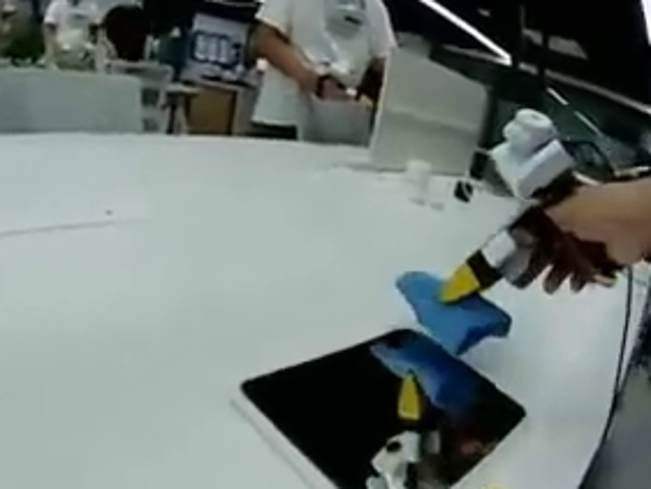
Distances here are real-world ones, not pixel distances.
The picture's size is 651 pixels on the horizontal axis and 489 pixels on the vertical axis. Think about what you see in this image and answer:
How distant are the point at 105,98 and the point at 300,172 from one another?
0.54m

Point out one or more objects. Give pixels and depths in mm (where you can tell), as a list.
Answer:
- white desk (1, 378): 278 mm
- mirror (381, 427)

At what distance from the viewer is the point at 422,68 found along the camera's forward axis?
1395mm

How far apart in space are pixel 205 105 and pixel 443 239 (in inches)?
134.38

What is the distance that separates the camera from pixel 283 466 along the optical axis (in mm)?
292

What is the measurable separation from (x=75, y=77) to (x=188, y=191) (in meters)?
0.57

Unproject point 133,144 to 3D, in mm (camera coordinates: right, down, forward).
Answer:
(-441, -245, 1082)

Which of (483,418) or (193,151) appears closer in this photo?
(483,418)

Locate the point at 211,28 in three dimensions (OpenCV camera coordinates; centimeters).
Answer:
(-108.9, -238.5, 492.6)

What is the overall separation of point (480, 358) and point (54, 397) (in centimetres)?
42.9

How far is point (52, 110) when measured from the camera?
1043 mm

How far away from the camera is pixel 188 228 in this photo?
64.7cm

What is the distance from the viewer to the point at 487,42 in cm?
495.9

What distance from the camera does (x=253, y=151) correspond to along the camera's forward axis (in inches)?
51.37

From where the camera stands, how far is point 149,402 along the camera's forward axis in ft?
1.02

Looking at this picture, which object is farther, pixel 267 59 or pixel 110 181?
pixel 267 59

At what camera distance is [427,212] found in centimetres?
113.0
